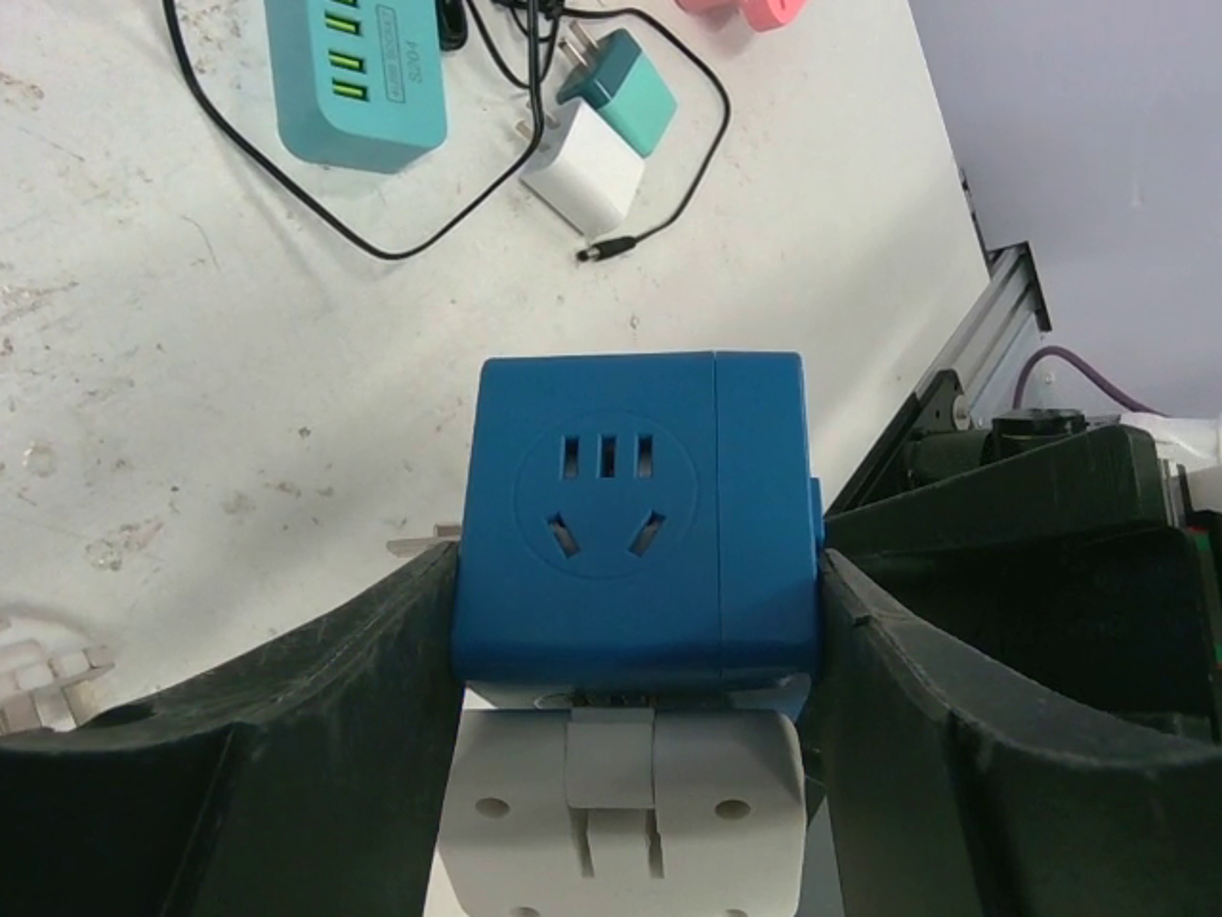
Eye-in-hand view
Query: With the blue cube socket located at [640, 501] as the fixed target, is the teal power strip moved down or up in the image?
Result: Down
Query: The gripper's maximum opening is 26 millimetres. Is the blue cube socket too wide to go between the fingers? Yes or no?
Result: Yes
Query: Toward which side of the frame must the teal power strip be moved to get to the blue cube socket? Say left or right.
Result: Right
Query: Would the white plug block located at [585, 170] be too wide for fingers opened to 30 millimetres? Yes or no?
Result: Yes
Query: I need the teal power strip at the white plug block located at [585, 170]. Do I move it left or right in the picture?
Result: Right
